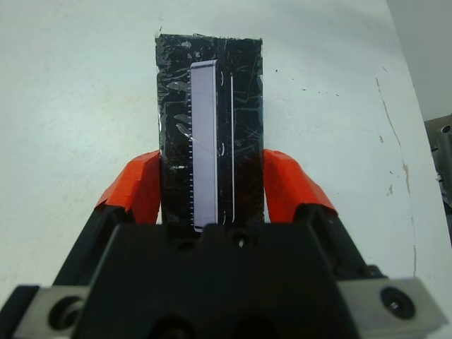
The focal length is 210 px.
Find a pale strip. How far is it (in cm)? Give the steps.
Pixel: (205, 142)
Opposite edges: (192, 144), (216, 143)
Size in pixels = sqrt((216 - 192)^2 + (144 - 143)^2) = 24 px
True size: about 1.2 cm
Depth = focal length * true size / size in pixels = 210 * 1.2 / 24 = 10.5 cm
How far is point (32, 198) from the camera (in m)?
0.125
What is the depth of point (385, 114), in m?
0.207
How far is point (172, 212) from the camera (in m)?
0.113
